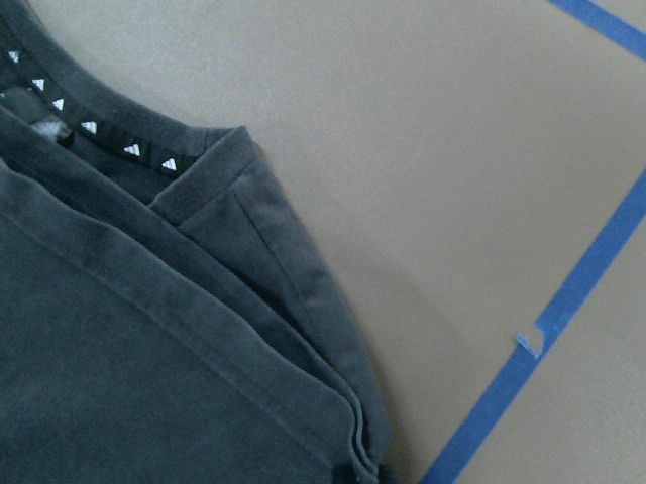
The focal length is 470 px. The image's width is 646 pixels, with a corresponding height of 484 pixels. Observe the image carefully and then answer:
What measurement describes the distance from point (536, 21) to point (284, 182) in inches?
5.08

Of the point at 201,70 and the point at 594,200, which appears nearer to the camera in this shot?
the point at 594,200

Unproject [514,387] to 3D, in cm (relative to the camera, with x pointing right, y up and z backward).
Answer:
(7.3, -5.7, -18.0)

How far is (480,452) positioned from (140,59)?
22.0 centimetres

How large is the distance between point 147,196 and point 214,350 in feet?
0.234

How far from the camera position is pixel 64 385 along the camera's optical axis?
0.611 ft

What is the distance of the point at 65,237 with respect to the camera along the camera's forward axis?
0.639 feet

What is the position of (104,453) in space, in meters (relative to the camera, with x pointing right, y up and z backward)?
(-0.084, -0.082, -0.179)

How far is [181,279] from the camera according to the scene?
0.621ft

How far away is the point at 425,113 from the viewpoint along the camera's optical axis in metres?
0.199

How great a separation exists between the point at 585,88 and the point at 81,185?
21.7 centimetres

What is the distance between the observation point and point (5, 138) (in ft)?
0.661

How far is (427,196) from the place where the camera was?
194 millimetres

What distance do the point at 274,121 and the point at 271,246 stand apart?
56 mm

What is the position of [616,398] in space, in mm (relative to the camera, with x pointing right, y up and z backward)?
(111, -60, -176)

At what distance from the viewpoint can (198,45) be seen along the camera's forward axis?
0.212 metres

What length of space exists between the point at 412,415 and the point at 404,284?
0.167ft

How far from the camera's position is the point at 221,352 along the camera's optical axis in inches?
7.21

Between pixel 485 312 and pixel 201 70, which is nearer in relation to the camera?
pixel 485 312

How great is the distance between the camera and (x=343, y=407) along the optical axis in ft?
0.567

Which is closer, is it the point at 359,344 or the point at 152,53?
the point at 359,344
